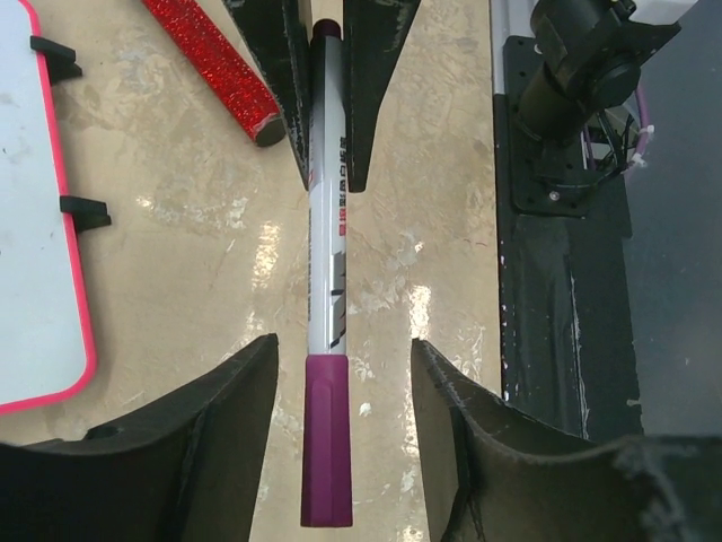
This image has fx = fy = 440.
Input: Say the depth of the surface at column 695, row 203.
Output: 17 inches
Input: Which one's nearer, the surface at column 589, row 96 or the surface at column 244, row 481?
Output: the surface at column 244, row 481
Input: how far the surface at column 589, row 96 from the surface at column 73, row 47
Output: 18 inches
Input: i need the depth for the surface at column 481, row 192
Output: 16 inches
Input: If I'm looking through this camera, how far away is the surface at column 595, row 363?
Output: 14 inches
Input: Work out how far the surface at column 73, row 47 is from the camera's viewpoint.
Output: 16 inches
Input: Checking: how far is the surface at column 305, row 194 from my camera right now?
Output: 15 inches
